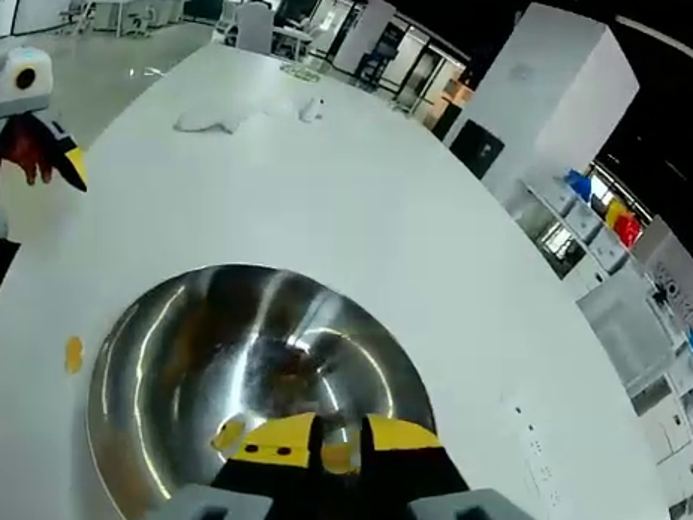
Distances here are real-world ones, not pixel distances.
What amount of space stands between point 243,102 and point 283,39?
5219 millimetres

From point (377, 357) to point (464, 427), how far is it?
0.610ft

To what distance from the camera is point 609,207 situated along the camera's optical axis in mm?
1700

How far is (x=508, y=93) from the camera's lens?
2.467 meters

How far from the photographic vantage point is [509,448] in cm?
29.2

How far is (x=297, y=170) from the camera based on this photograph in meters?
0.534

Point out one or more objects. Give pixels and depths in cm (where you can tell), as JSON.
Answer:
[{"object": "bowl", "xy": [192, 352], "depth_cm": 16.6}, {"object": "pale yellow candy", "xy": [337, 456]}]

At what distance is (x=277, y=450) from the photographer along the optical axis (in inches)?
3.05

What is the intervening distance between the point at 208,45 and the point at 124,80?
247.7 centimetres

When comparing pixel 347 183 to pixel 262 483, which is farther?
pixel 347 183

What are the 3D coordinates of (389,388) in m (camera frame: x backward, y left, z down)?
(-0.186, -0.028, 0.081)

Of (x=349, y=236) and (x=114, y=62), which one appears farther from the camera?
(x=114, y=62)

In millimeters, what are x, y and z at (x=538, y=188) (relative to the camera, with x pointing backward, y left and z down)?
(-2400, -1712, -645)

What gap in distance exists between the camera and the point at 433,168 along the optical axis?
96.8 centimetres

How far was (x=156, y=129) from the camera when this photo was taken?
17.25 inches

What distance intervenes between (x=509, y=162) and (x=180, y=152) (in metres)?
2.754

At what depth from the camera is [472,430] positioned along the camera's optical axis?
0.293 meters

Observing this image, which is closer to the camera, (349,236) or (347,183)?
(349,236)
